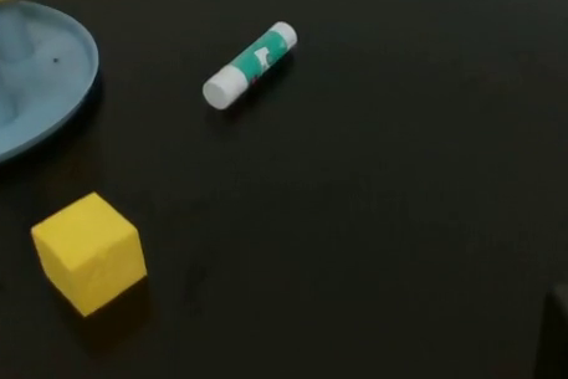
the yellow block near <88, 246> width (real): 0.047 metres
